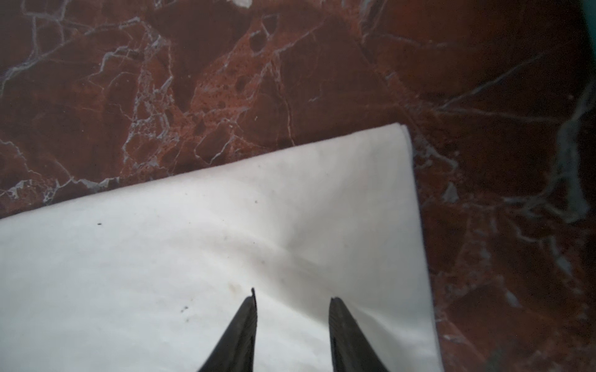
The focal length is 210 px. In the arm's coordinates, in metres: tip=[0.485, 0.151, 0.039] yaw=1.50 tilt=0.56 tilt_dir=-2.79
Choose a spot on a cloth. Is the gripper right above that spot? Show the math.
Cloth: at (131, 269)
Where the gripper would land: (299, 284)
Gap right in the image ≈ -0.115 m
Gap up in the image ≈ 0.001 m
Image right, in the arm's axes = (cos(yaw), sin(yaw)) = (cos(1.50), sin(1.50)) = (0.071, 0.997)
Image up, in the arm's axes = (-sin(yaw), cos(yaw)) = (-0.997, 0.071)
Move = gap right × image right + gap up × image up = -0.115 × (0.071, 0.997) + 0.001 × (-0.997, 0.071) = (-0.009, -0.115) m
Target = tip + move = (0.485, 0.151) + (-0.009, -0.115) = (0.476, 0.036) m
Distance to move = √((-0.009)² + (-0.115)²) = 0.115 m
Lined up (within 0.02 m)? 0.115 ≥ 0.02, so no
